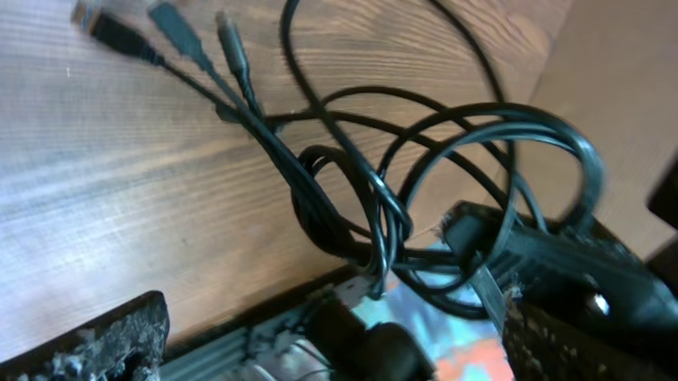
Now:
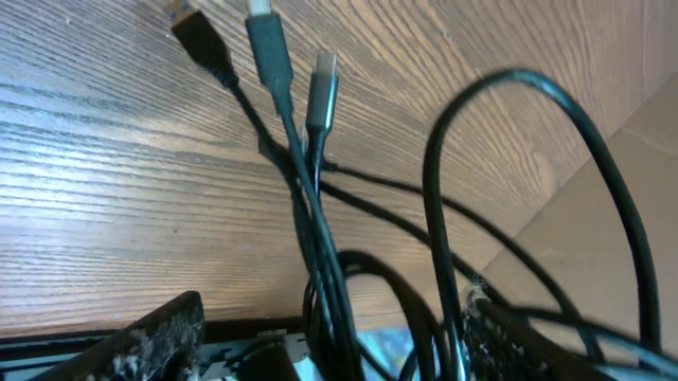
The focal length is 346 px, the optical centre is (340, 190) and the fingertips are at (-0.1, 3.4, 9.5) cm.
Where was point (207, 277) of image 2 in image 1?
[235, 268]
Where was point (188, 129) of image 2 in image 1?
[142, 147]
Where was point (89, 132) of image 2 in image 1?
[54, 188]
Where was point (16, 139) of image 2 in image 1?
out of view
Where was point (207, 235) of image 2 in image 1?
[215, 232]
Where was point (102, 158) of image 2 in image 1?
[78, 206]
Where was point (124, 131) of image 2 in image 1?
[84, 174]
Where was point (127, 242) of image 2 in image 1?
[146, 267]
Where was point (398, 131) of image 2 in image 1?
[350, 59]
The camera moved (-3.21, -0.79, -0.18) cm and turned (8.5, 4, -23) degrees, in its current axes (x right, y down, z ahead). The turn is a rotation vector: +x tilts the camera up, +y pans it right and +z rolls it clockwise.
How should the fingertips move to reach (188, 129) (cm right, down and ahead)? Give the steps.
In image 1: (142, 147)
Lens distortion: small
Without the rotation = (142, 147) rotated by (-8.5, -4, 23) degrees = (138, 117)
Shift in x = 138 − 188 = -50 px
Pixels from centre = 138 − 340 = -202 px
Depth = (focal length × move right − pixels from centre × move ahead) / shift = (346 × (-3.21) − (-202) × (-0.18)) / (-50) = (-1110.66 − 36.36) / (-50) = -1147.02 / (-50) = 22.9 cm
Right of the camera = (x − centre x) × depth / focal length = (188 − 340) × 22.9 / 346 = -10.1 cm
Down from the camera = (y − centre y) × depth / focal length = (129 − 190) × 22.9 / 346 = -4.0 cm
Offset = (right, down, depth) − fingertips = (-10.1, -4.0, 22.9) − (-0.1, 3.4, 9.5) = (-10.0, -7.4, 13.4) cm
Between the fingers? no
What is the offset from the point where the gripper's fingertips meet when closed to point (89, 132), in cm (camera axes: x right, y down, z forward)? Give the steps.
In image 1: (54, 188)
Lens distortion: small
Without the rotation = (54, 188) rotated by (-8.5, -4, 23) degrees = (31, 117)
Shift in x = 31 − 89 = -58 px
Pixels from centre = 31 − 340 = -309 px
Depth = (focal length × move right − pixels from centre × move ahead) / shift = (346 × (-3.21) − (-309) × (-0.18)) / (-58) = (-1110.66 − 55.62) / (-58) = -1166.28 / (-58) = 20.1 cm
Right of the camera = (x − centre x) × depth / focal length = (89 − 340) × 20.1 / 346 = -14.6 cm
Down from the camera = (y − centre y) × depth / focal length = (132 − 190) × 20.1 / 346 = -3.4 cm
Offset = (right, down, depth) − fingertips = (-14.6, -3.4, 20.1) − (-0.1, 3.4, 9.5) = (-14.5, -6.8, 10.6) cm
Between the fingers? no
